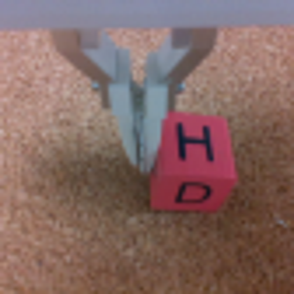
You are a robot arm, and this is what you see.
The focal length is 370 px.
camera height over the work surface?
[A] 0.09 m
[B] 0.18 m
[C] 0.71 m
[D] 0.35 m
[B] 0.18 m
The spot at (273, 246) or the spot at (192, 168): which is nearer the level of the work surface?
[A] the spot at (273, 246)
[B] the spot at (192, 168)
[A] the spot at (273, 246)
